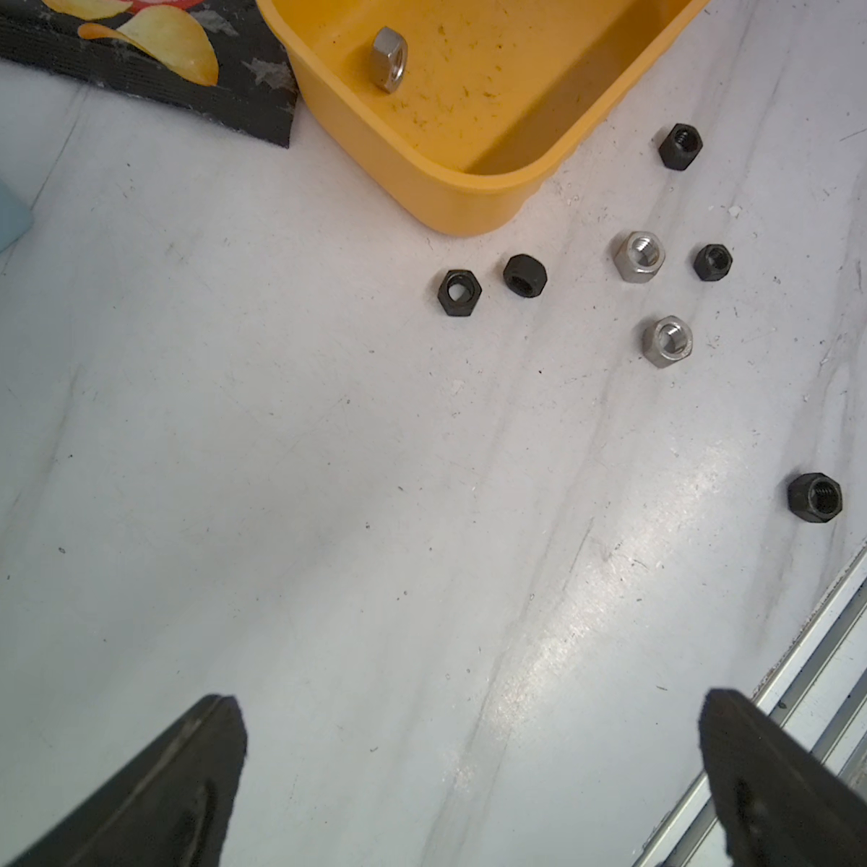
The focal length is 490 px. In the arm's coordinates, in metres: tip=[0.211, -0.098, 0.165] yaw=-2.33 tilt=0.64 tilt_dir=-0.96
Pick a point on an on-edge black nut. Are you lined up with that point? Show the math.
On-edge black nut: pixel (527, 275)
Going straight down, the gripper lands at: (406, 590)
Gap right in the picture ≈ 0.061 m
Gap up in the picture ≈ 0.151 m
Picture right, in the arm's axes = (cos(yaw), sin(yaw)) = (cos(-2.33), sin(-2.33)) = (-0.688, -0.725)
Picture up, in the arm's axes = (-sin(yaw), cos(yaw)) = (0.725, -0.688)
Move = gap right * picture right + gap up * picture up = 0.061 * (-0.688, -0.725) + 0.151 * (0.725, -0.688) = (0.068, -0.148) m
New position = tip + move = (0.211, -0.098) + (0.068, -0.148) = (0.279, -0.246) m
Length of the move = sqrt(0.068^2 + (-0.148)^2) = 0.163 m
Lined up (within 0.02 m)? 0.163 >= 0.02, so no
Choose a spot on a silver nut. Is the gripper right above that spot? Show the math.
Silver nut: pixel (638, 260)
Going straight down, the gripper lands at: (406, 590)
Gap right in the picture ≈ 0.131 m
Gap up in the picture ≈ 0.171 m
Picture right, in the arm's axes = (cos(yaw), sin(yaw)) = (cos(-2.33), sin(-2.33)) = (-0.688, -0.725)
Picture up, in the arm's axes = (-sin(yaw), cos(yaw)) = (0.725, -0.688)
Move = gap right * picture right + gap up * picture up = 0.131 * (-0.688, -0.725) + 0.171 * (0.725, -0.688) = (0.034, -0.213) m
New position = tip + move = (0.211, -0.098) + (0.034, -0.213) = (0.245, -0.311) m
Length of the move = sqrt(0.034^2 + (-0.213)^2) = 0.216 m
Lined up (within 0.02 m)? 0.216 >= 0.02, so no
